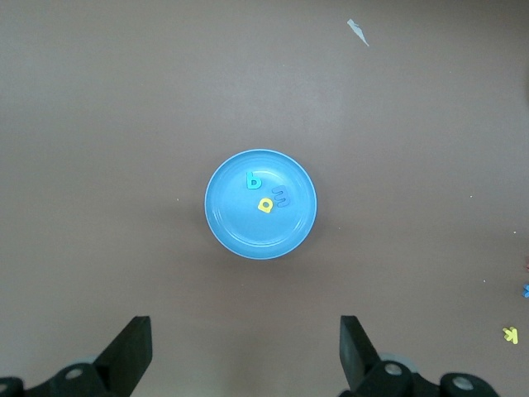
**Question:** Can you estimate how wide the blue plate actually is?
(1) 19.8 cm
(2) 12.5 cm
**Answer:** 1

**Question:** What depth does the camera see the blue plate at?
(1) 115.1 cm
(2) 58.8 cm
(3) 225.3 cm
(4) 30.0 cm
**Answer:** 2

